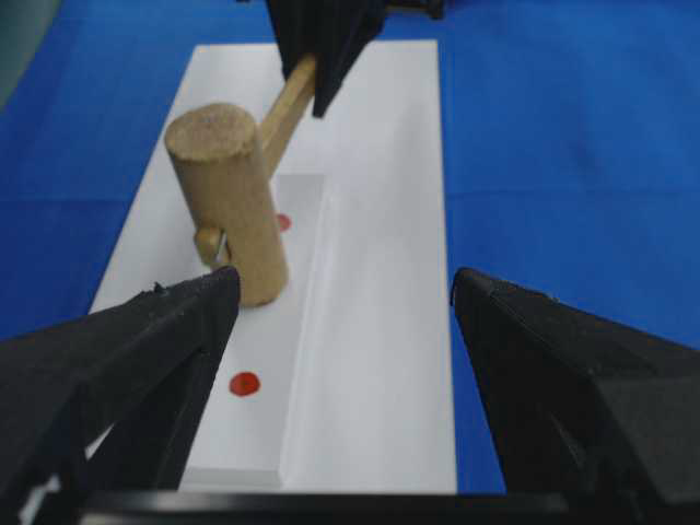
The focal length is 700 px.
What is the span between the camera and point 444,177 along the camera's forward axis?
0.513m

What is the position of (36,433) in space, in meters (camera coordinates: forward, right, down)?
(0.089, -0.039, 0.022)

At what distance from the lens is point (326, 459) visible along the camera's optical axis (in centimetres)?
35.8

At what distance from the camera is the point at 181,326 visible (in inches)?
5.02

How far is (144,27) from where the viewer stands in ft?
2.306

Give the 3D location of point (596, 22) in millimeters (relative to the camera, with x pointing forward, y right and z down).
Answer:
(655, 245, -224)

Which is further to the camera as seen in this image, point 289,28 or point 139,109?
point 139,109

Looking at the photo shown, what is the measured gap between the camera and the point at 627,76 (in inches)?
23.28

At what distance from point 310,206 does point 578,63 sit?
302 millimetres

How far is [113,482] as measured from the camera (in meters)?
0.123

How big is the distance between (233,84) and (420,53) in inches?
6.75

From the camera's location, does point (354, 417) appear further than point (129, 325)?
Yes

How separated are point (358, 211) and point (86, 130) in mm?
255

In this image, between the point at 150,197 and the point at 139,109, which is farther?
the point at 139,109

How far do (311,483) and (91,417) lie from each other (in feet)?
0.895

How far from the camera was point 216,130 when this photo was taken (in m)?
0.300

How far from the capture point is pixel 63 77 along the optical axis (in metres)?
0.646
